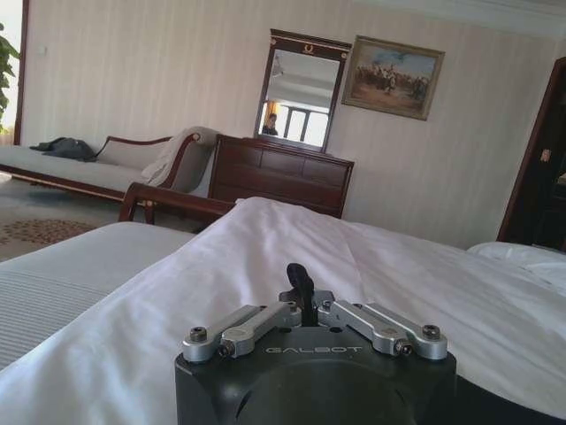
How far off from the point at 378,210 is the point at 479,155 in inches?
41.72

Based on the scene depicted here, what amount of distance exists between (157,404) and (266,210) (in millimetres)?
994

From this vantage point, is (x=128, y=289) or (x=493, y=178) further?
(x=493, y=178)

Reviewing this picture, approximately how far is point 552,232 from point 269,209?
10.039ft

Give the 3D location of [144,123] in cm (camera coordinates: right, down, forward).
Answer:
(-138.9, -92.4, 342.1)

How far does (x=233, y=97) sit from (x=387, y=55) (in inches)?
58.02

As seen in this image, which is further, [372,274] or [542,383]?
[372,274]

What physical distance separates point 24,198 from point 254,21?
257.1 cm

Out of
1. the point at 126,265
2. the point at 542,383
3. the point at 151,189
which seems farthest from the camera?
the point at 151,189

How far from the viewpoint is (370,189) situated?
338.4cm

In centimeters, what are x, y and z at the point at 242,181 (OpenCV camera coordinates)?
(-36.2, -30.0, 297.1)

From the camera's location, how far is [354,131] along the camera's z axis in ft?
10.849

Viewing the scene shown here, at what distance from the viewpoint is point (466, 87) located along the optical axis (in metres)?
3.174

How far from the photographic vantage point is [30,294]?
0.731m

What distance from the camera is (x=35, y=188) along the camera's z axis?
3.365 m

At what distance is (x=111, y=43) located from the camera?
331.4 centimetres

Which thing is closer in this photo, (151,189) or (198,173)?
(151,189)

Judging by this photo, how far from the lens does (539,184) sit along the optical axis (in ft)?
10.184

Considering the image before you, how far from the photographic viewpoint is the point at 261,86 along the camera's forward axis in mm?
3291

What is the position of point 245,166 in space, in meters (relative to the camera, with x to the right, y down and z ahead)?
(-0.337, -0.433, 2.951)

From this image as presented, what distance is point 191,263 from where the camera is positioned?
0.642 m

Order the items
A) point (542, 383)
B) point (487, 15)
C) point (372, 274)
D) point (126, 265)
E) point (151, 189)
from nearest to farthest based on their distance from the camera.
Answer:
point (542, 383) → point (372, 274) → point (126, 265) → point (151, 189) → point (487, 15)

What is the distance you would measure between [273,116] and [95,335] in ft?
10.257
